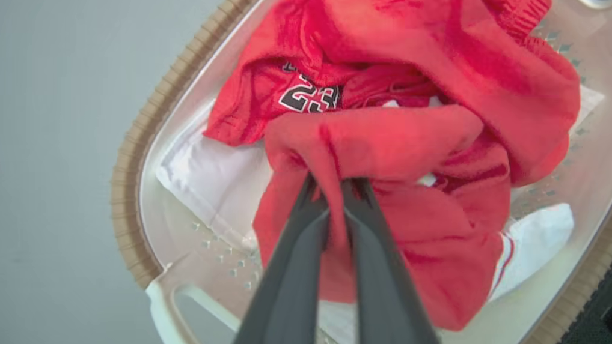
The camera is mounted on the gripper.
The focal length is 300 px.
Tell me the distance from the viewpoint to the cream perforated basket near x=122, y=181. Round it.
around 6 in
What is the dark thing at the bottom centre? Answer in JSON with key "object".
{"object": "gripper"}
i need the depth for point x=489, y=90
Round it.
around 6 in
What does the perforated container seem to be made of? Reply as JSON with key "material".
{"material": "plastic"}
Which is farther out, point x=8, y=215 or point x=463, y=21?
point x=8, y=215
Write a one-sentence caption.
A gripper holds a piece of red fabric above a laundry basket containing red and white clothes.
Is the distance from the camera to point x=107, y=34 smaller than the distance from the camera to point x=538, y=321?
no
